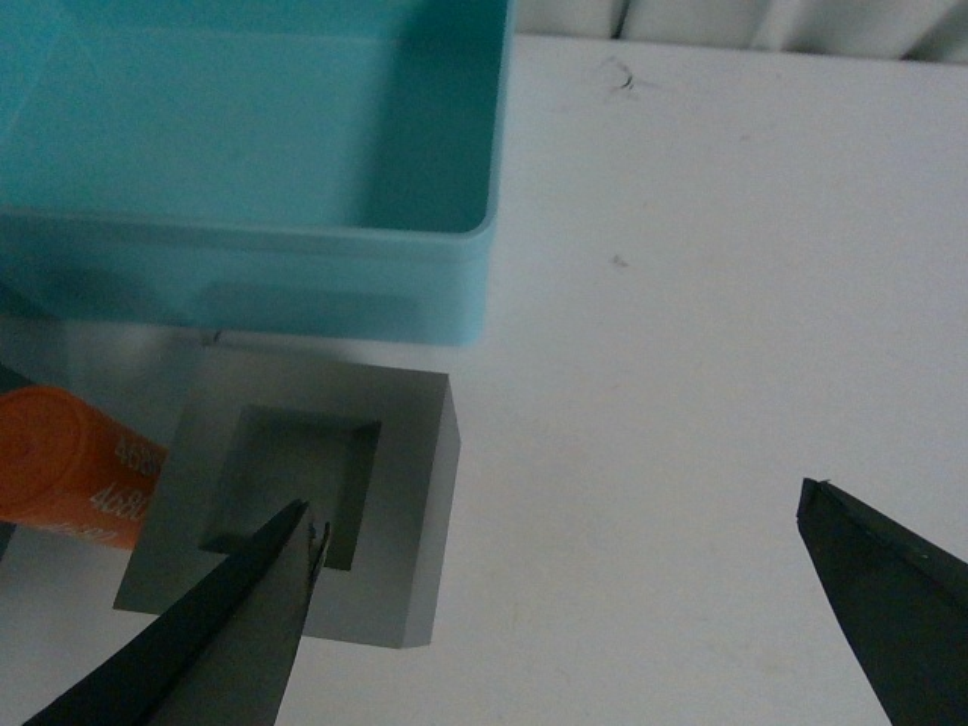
Query: Before grasping the square hollow near [288, 454], should you move the gripper right? Return a boolean.
Result: False
Query: Measure how far the box near [247, 165] is from the gripper's fingertips. (Unit: centimetres) Leave out the unit.
Result: 32.9
Query: so is the cylinder left of the tool tip or what
Return a boolean.
Result: True
Query: Forward distance along the gripper's pointing direction, fingertips to the square hollow near [288, 454] (centimetres)? Leave out the unit.
Result: 9.0
Query: How far should I advance the hand so its fingertips are level with the cylinder (centimetres)? Leave out the unit.
Result: 8.0
